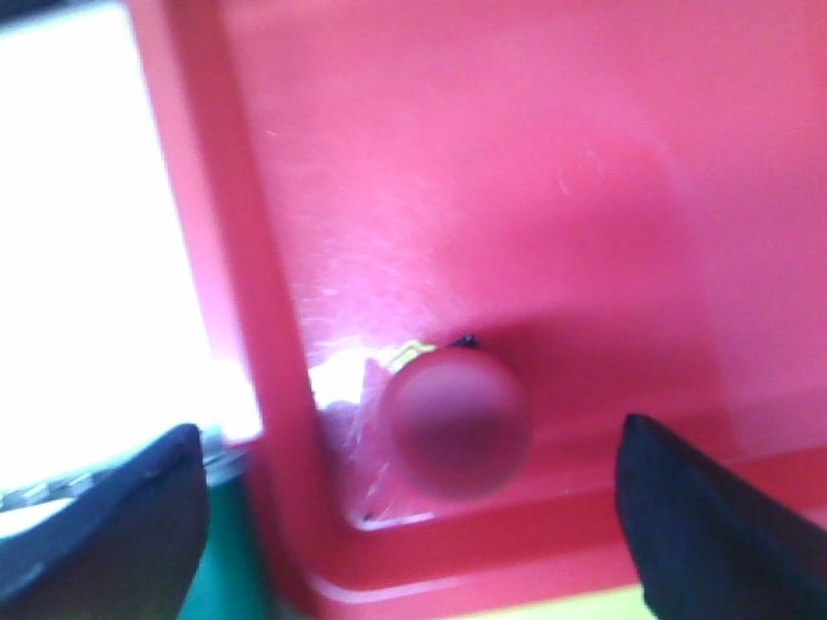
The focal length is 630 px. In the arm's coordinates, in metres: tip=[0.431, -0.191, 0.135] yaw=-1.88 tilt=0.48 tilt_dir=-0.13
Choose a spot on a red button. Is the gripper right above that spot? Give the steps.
Red button: at (456, 424)
Spot straight below the gripper: (439, 443)
Gap right in the image ≈ 0.005 m
Gap up in the image ≈ 0.005 m
Image right, in the arm's axes = (cos(yaw), sin(yaw)) = (cos(-1.88), sin(-1.88)) = (-0.304, -0.953)
Image up, in the arm's axes = (-sin(yaw), cos(yaw)) = (0.953, -0.304)
Move = gap right × image right + gap up × image up = 0.005 × (-0.304, -0.953) + 0.005 × (0.953, -0.304) = (0.003, -0.006) m
New position = tip + move = (0.431, -0.191) + (0.003, -0.006) = (0.434, -0.197) m
Distance to move = √(0.003² + (-0.006)²) = 0.007 m
Lined up (within 0.02 m)? 0.007 < 0.02, so yes
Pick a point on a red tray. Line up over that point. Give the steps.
Red tray: at (517, 168)
Spot straight below the gripper: (439, 443)
Gap right in the image ≈ 0.026 m
Gap up in the image ≈ 0.089 m
Image right, in the arm's axes = (cos(yaw), sin(yaw)) = (cos(-1.88), sin(-1.88)) = (-0.304, -0.953)
Image up, in the arm's axes = (-sin(yaw), cos(yaw)) = (0.953, -0.304)
Move = gap right × image right + gap up × image up = 0.026 × (-0.304, -0.953) + 0.089 × (0.953, -0.304) = (0.077, -0.052) m
New position = tip + move = (0.431, -0.191) + (0.077, -0.052) = (0.508, -0.243) m
Distance to move = √(0.077² + (-0.052)²) = 0.093 m
Lined up already (within 0.02 m)? 0.093 ≥ 0.02, so no
